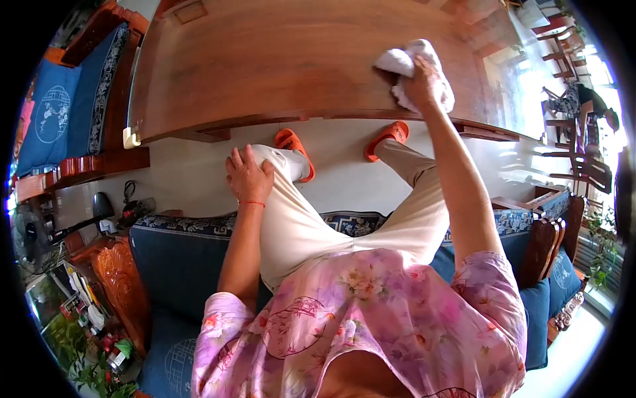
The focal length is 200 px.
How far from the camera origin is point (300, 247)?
44.0 cm

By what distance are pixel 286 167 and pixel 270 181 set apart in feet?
0.373

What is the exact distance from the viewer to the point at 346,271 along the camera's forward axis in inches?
12.02

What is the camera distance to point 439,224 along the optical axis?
46.7cm

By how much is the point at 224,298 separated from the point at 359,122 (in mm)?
863

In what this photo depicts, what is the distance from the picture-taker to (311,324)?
8.14 inches

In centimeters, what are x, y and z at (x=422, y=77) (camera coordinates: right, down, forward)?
(20.1, -23.7, 31.7)

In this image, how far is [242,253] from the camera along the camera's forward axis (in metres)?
0.356

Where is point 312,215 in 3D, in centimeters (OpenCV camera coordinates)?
(-2.0, 4.4, 48.4)

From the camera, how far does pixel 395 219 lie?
50.1cm

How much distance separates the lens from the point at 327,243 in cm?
45.9

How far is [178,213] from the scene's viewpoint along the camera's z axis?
91.3cm

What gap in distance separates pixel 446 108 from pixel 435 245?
349 mm

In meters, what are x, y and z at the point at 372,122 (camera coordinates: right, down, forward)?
(0.234, -0.345, 0.878)

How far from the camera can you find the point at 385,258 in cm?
30.9
